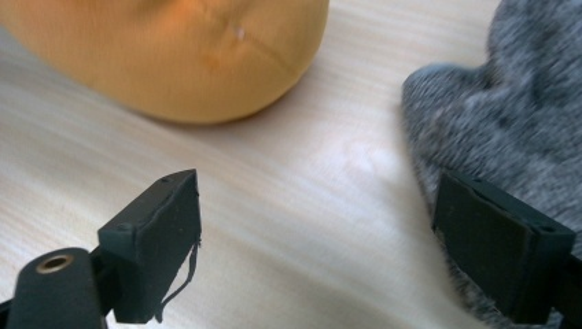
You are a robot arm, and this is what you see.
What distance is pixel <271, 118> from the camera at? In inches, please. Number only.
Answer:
6.7
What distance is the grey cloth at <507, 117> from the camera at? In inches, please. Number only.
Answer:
4.3
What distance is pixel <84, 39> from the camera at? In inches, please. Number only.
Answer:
4.3
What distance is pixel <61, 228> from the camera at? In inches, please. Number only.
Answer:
5.7
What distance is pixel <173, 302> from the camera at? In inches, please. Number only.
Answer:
5.0
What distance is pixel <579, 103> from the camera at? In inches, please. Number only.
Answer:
4.2
